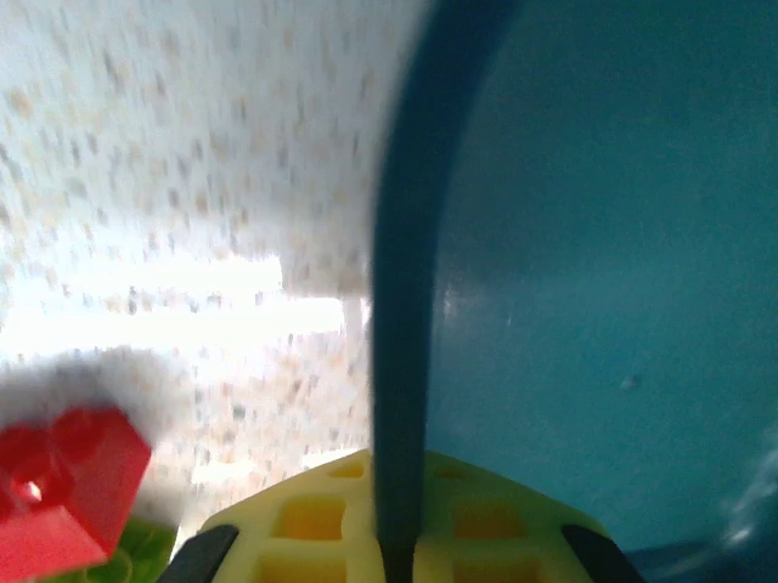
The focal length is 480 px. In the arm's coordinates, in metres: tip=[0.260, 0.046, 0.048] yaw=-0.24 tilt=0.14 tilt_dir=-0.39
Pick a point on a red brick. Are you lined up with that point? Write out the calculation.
Red brick: at (61, 487)
Going straight down, the gripper lands at: (375, 356)
Gap right in the picture ≈ -0.073 m
Gap up in the picture ≈ -0.011 m
Picture right, in the arm's axes = (cos(yaw), sin(yaw)) = (cos(-0.24), sin(-0.24)) = (0.971, -0.238)
Picture up, in the arm's axes = (-sin(yaw), cos(yaw)) = (0.238, 0.971)
Move = gap right × picture right + gap up × picture up = -0.073 × (0.971, -0.238) + (-0.011) × (0.238, 0.971) = (-0.074, 0.007) m
Goal = tip + move = (0.260, 0.046) + (-0.074, 0.007) = (0.186, 0.053) m
Length of the move = √((-0.074)² + 0.007²) = 0.074 m
Lined up (within 0.02 m)? 0.074 ≥ 0.02, so no
